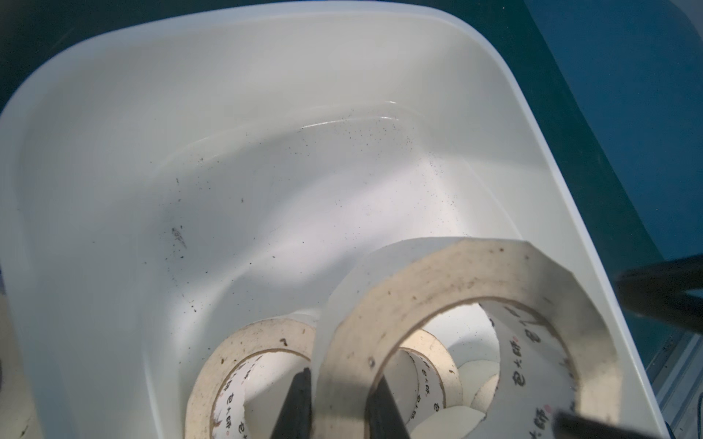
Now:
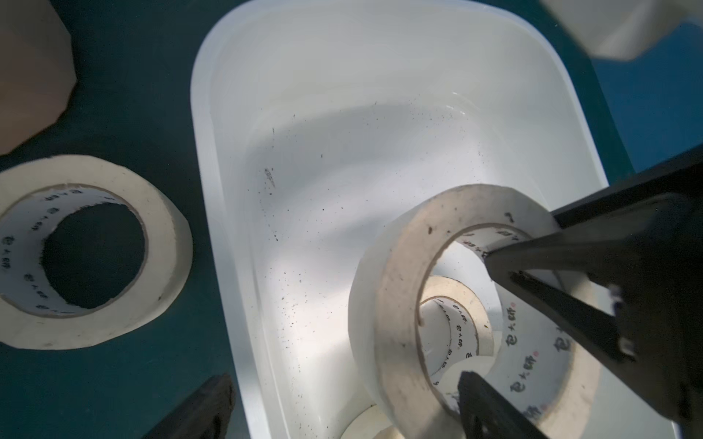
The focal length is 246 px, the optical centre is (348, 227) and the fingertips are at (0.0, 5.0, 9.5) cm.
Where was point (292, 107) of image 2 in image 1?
[197, 148]
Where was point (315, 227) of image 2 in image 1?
[242, 286]
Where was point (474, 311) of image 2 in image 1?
[435, 356]
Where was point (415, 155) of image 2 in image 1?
[356, 179]
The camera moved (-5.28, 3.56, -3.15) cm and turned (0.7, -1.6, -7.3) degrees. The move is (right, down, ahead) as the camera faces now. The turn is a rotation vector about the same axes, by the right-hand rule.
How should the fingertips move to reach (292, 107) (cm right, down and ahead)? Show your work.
Match in image 1: (197, 148)
Lens distortion: small
With the camera's turn undone = (197, 148) rotated by (-0.7, 1.6, 7.3) degrees = (218, 135)
Shift in x = 218 − 292 = -74 px
Pixels from centre = 218 − 348 = -130 px
Depth = (focal length × move right − pixels from centre × move ahead) / shift = (246 × (-5.28) − (-130) × (-3.15)) / (-74) = (-1298.88 − 409.5) / (-74) = -1708.38 / (-74) = 23.1 cm
Right of the camera ≈ -5.2 cm
Down from the camera ≈ -10.6 cm
Offset = (right, down, depth) − fingertips = (-5.2, -10.6, 23.1) − (0.0, 5.0, 9.5) = (-5.2, -15.6, 13.6) cm
Between the fingers? no
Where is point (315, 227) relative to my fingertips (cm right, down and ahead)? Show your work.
Match in image 1: (242, 286)
Lens distortion: small
With the camera's turn undone = (242, 286) rotated by (-0.7, 1.6, 7.3) degrees = (243, 275)
Shift in x = 243 − 315 = -72 px
Pixels from centre = 243 − 348 = -105 px
Depth = (focal length × move right − pixels from centre × move ahead) / shift = (246 × (-5.28) − (-105) × (-3.15)) / (-72) = (-1298.88 − 330.75) / (-72) = -1629.63 / (-72) = 22.6 cm
Right of the camera = (x − centre x) × depth / focal length = (315 − 348) × 22.6 / 246 = -3.0 cm
Down from the camera = (y − centre y) × depth / focal length = (227 − 227) × 22.6 / 246 = 0.0 cm
Offset = (right, down, depth) − fingertips = (-3.0, 0.0, 22.6) − (0.0, 5.0, 9.5) = (-3.0, -5.0, 13.1) cm
Between the fingers? no
